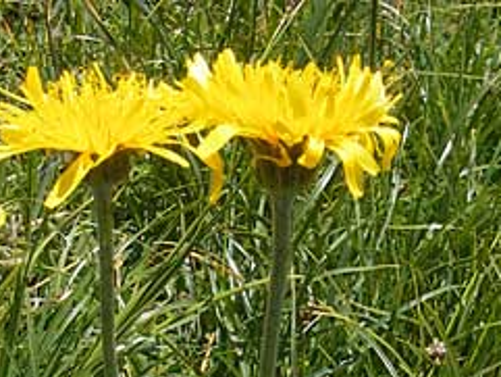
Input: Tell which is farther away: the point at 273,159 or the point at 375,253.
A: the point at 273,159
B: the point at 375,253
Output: B
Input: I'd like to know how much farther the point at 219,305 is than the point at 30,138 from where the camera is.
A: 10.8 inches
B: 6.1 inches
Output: A
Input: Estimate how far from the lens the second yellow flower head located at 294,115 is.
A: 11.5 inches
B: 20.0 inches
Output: B
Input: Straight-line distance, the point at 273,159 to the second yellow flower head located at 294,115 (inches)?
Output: 0.5 inches.
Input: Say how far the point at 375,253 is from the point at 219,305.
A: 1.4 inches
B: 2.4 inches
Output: B
